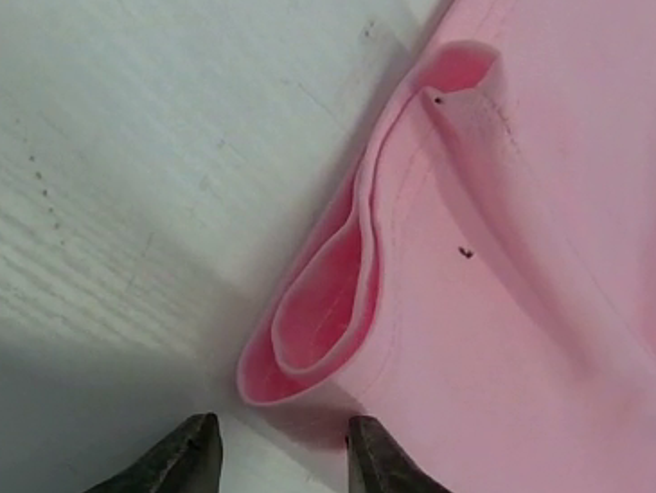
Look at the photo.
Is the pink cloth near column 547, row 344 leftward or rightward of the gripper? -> right
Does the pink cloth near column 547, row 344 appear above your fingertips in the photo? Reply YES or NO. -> YES
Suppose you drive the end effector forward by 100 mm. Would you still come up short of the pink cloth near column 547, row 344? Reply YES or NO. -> NO
